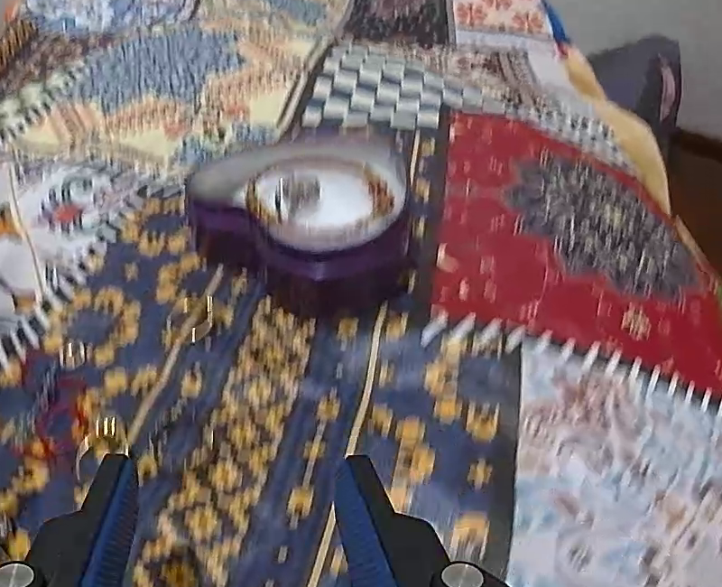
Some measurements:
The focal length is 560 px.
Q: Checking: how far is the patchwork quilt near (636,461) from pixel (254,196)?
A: 18.2 cm
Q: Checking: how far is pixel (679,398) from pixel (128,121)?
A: 32.3 cm
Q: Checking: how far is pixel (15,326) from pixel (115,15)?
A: 52.2 cm
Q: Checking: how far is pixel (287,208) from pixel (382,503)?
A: 15.5 cm
